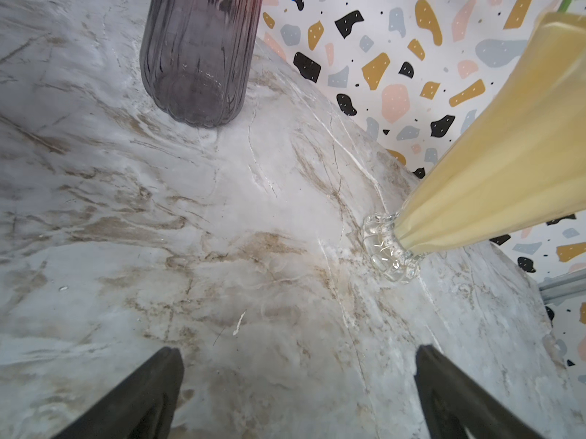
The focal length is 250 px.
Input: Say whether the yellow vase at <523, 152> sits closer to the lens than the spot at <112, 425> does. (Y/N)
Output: N.
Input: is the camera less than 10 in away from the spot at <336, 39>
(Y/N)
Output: N.
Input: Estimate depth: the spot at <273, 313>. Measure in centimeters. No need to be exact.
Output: 21 cm.
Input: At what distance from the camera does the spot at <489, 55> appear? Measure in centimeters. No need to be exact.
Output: 36 cm.
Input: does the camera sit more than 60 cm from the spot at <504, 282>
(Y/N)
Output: N.
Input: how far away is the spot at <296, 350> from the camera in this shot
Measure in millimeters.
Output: 200 mm.
